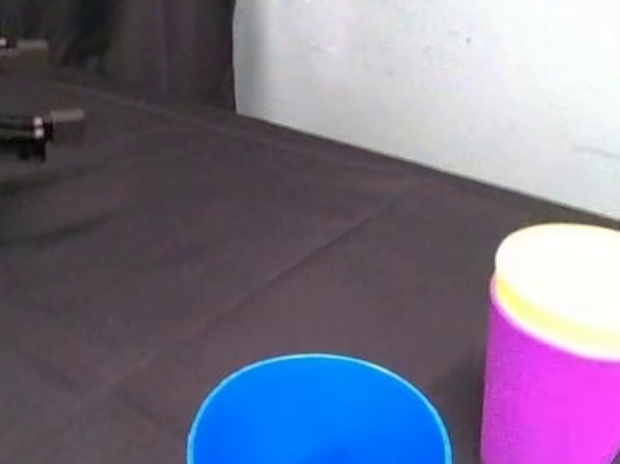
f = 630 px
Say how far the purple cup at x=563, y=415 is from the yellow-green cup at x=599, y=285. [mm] 44
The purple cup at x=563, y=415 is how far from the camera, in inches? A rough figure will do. 8
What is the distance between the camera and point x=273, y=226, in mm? 436
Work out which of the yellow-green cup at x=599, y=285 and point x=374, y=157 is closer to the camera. yellow-green cup at x=599, y=285
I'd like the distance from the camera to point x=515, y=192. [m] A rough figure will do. 0.49
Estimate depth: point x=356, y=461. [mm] 174
